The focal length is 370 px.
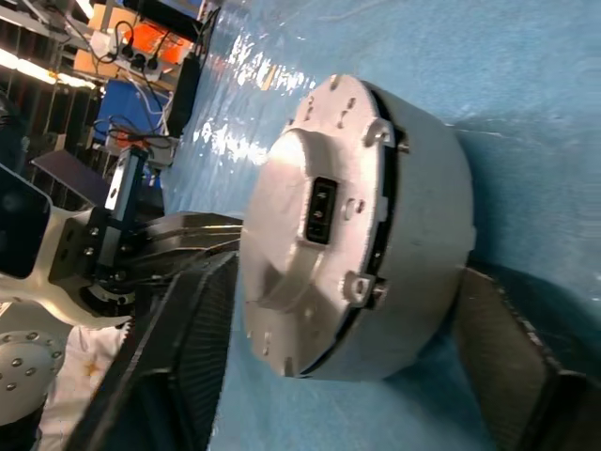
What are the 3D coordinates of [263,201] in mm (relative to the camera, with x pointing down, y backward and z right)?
(-9, -119, -10)

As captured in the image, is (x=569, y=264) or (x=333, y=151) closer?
(x=569, y=264)

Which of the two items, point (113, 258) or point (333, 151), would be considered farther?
point (113, 258)

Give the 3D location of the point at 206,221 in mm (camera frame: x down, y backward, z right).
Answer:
(-3, -155, -37)

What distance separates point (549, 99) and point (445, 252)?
0.047m

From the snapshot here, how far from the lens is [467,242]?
0.089 meters

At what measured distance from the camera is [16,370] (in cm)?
24.2

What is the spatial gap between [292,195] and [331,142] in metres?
0.019

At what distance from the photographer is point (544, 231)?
0.085m

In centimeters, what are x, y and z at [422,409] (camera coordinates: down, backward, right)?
(4.8, -9.9, 3.4)

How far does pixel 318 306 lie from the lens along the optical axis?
0.090 metres

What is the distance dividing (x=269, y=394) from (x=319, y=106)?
13.5cm

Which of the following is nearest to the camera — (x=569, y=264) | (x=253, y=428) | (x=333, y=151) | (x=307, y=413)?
(x=569, y=264)

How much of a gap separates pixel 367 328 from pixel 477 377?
0.025 m

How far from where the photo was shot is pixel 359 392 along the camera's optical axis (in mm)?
124

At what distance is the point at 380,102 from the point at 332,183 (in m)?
0.024

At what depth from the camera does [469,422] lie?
8.7cm

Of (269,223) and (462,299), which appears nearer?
(462,299)

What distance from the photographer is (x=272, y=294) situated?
100mm

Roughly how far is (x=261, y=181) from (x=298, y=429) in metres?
0.101

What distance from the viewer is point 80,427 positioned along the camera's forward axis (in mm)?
52

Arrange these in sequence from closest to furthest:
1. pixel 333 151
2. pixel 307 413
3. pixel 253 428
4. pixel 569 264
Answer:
pixel 569 264, pixel 333 151, pixel 307 413, pixel 253 428

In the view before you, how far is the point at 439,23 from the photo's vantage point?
133mm
